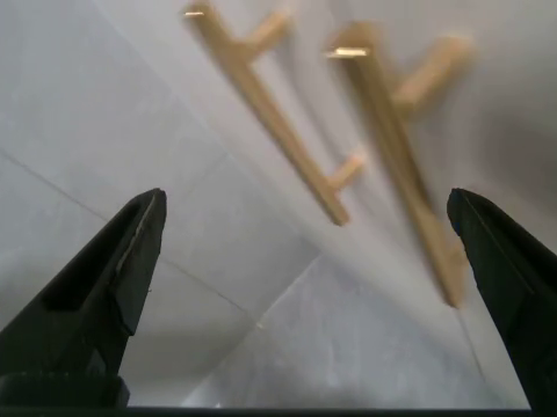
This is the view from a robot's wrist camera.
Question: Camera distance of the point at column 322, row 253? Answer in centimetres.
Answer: Somewhere near 87.5 centimetres.

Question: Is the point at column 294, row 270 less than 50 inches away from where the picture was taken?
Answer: Yes

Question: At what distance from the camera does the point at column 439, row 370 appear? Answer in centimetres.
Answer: Looks like 62.7 centimetres.

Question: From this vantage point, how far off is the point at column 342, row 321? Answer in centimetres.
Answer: Maybe 76.9 centimetres.

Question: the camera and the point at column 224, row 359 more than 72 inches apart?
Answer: No

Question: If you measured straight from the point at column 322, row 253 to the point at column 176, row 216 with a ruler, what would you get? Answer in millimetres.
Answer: Roughly 366 millimetres in a straight line.

